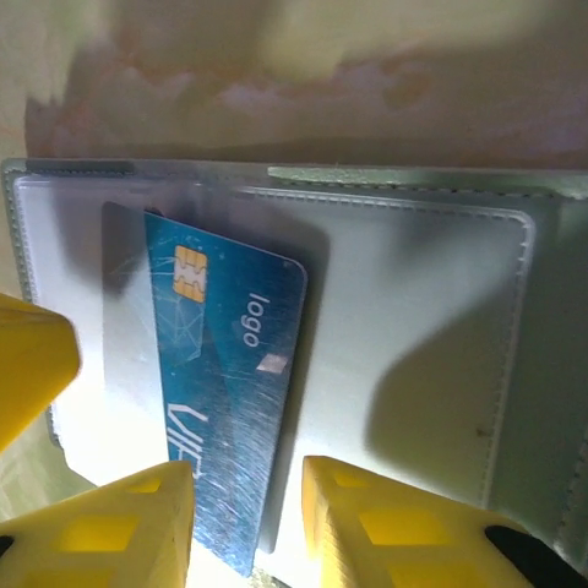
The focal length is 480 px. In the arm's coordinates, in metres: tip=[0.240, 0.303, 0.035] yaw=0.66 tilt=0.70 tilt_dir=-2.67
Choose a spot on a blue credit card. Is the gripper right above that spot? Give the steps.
Blue credit card: pixel (228, 297)
Spot straight below the gripper: (276, 457)
Offset right in the picture ≈ -0.009 m
Offset up in the picture ≈ 0.034 m
Picture right, in the arm's axes = (cos(yaw), sin(yaw)) = (cos(0.66), sin(0.66)) = (0.790, 0.613)
Picture up, in the arm's axes = (-sin(yaw), cos(yaw)) = (-0.613, 0.790)
Move = offset right × picture right + offset up × picture up = -0.009 × (0.790, 0.613) + 0.034 × (-0.613, 0.790) = (-0.028, 0.021) m
New position = tip + move = (0.240, 0.303) + (-0.028, 0.021) = (0.212, 0.324) m
Distance to move = √((-0.028)² + 0.021²) = 0.035 m
Lined up (within 0.02 m)? 0.035 ≥ 0.02, so no
